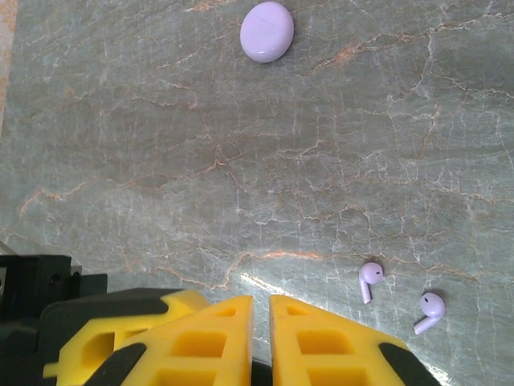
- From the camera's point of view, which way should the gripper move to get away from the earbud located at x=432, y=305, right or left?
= left
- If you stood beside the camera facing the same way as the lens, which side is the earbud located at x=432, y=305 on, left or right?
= right
